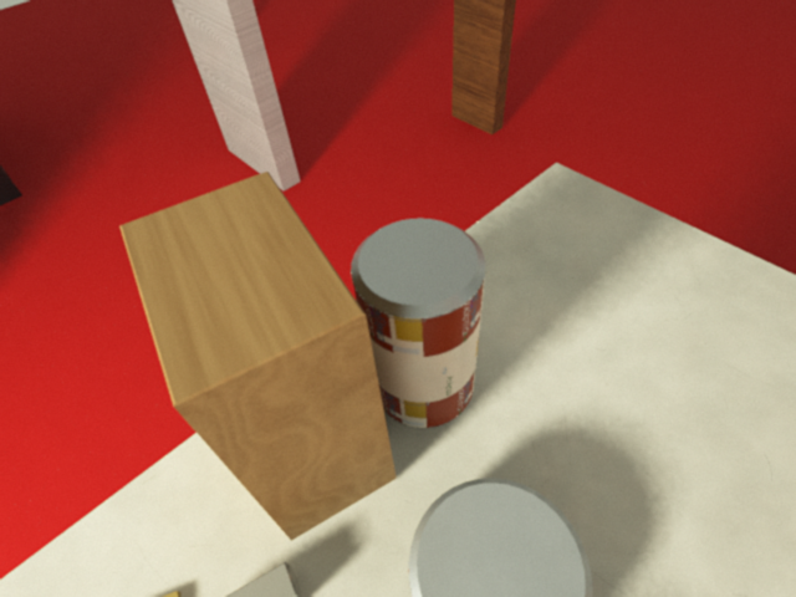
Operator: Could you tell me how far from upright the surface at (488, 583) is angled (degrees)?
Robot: ~90 deg.
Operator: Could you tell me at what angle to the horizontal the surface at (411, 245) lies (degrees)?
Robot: ~0 deg.
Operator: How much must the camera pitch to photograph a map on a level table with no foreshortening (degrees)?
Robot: ~40 deg.
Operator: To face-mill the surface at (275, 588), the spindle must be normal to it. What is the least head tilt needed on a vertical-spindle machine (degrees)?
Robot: ~0 deg.
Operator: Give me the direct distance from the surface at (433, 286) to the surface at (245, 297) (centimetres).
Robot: ~9 centimetres.
